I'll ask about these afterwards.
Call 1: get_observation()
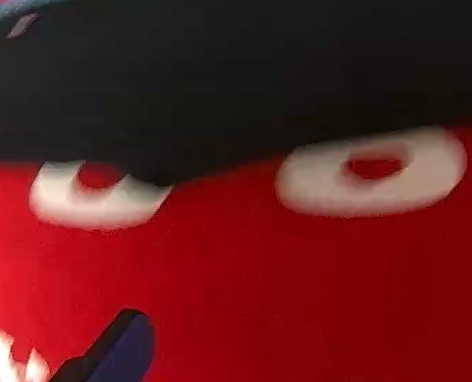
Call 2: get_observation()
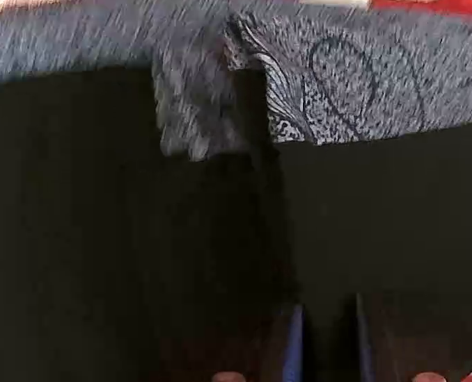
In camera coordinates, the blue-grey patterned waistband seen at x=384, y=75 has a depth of 16.9 cm.
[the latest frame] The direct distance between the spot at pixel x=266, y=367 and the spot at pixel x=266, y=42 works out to 12.2 cm.
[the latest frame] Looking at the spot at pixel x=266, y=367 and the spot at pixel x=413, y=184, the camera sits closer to the spot at pixel x=266, y=367.
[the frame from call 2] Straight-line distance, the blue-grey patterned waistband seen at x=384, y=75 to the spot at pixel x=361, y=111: 2.2 cm.
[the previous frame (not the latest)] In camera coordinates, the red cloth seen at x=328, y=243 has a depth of 26.4 cm.
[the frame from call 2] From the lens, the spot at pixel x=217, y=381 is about 8.1 cm away.
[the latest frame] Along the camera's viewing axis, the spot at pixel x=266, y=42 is 16.2 cm out.
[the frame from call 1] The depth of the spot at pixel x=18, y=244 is 31.1 cm.
